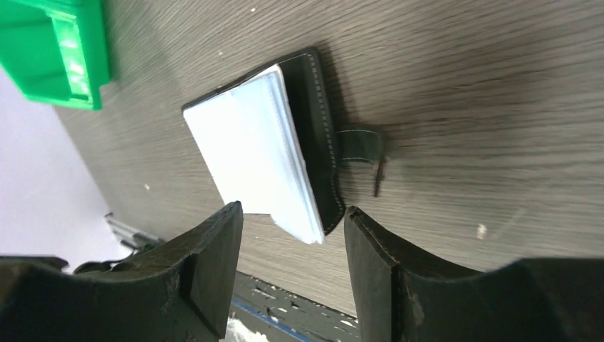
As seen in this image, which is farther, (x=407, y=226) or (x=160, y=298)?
(x=407, y=226)

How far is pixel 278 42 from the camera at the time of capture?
0.557 ft

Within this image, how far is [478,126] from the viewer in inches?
4.81

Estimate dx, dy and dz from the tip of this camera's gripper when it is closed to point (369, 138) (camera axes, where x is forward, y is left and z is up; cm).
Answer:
(0.7, -3.9, 3.6)

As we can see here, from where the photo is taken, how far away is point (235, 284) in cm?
37.9

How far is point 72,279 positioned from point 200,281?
4.7 centimetres

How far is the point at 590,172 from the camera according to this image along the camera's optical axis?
0.346 ft

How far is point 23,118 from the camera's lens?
627 mm

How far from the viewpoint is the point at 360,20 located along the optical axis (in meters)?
0.134

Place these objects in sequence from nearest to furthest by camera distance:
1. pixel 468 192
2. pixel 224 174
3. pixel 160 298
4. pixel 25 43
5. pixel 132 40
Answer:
pixel 160 298
pixel 468 192
pixel 224 174
pixel 132 40
pixel 25 43

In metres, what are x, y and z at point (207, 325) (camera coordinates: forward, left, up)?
(0.094, 0.028, -0.046)

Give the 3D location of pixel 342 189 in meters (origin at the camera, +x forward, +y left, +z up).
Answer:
(0.186, -0.027, -0.009)

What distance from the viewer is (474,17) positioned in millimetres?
107

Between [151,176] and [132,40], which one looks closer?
[132,40]

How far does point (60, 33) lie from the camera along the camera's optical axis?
26.8 cm

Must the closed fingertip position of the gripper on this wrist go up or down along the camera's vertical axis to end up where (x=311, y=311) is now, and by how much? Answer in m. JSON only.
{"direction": "down", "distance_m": 0.107}

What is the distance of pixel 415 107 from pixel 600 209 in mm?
75

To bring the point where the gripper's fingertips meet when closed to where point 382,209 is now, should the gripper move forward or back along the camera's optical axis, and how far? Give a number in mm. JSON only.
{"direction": "forward", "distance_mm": 24}

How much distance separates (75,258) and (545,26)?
88.8cm

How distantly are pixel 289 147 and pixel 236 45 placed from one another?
81 millimetres

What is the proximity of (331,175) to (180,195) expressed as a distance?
9.98 inches

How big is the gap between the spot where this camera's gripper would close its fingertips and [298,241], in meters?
0.103

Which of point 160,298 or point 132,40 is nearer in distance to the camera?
point 160,298

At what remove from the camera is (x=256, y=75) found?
0.189 metres

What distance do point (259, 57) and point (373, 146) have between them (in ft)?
0.286

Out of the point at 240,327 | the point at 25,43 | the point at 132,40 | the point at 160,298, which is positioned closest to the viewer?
the point at 160,298

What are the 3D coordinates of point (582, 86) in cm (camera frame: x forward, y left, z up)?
(9.7, -9.1, 2.8)
